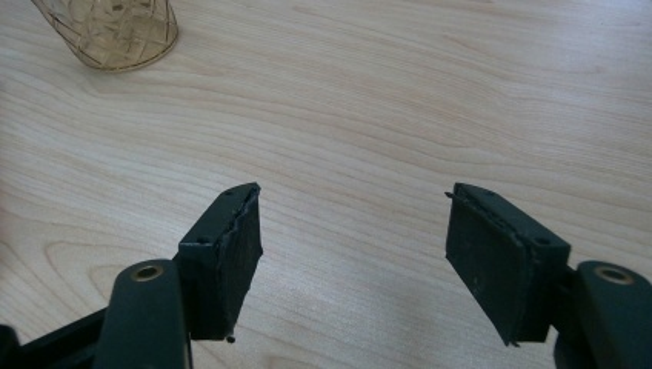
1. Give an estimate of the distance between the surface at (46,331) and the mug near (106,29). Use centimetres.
About 17.2 centimetres.
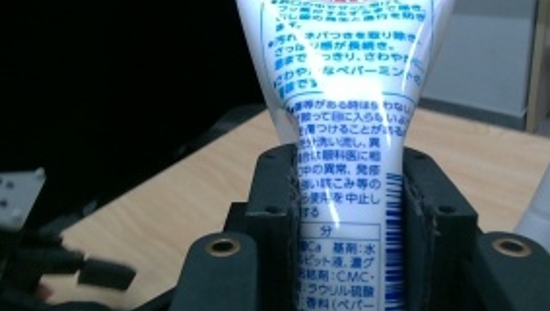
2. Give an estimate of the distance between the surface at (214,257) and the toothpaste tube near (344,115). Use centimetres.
About 4.1 centimetres.
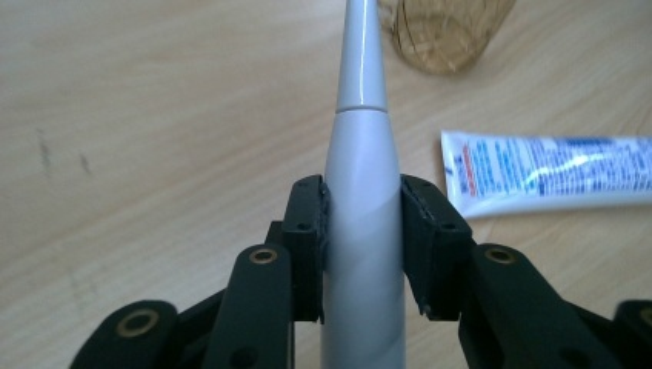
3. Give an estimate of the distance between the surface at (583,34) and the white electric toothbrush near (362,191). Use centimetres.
About 30.3 centimetres.
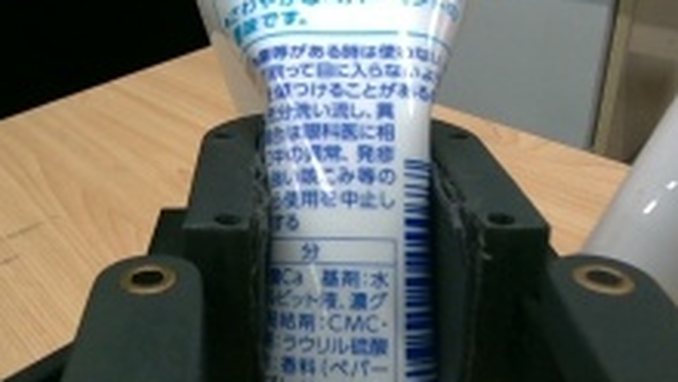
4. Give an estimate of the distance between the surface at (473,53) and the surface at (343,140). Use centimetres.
About 149.0 centimetres.
